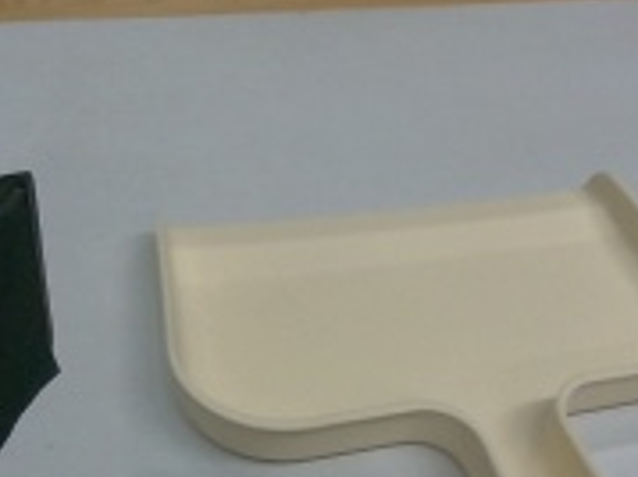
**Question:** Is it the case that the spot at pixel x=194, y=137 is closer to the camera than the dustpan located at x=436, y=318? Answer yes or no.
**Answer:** No

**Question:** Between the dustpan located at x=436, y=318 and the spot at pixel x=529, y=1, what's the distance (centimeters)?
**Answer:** 28.9 cm

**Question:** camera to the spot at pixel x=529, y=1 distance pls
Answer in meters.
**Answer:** 0.468 m

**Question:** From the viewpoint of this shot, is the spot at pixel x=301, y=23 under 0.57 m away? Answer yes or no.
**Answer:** Yes

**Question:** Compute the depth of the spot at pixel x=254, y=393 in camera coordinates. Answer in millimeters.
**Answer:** 231 mm

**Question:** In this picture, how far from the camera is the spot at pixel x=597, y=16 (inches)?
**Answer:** 17.9 in

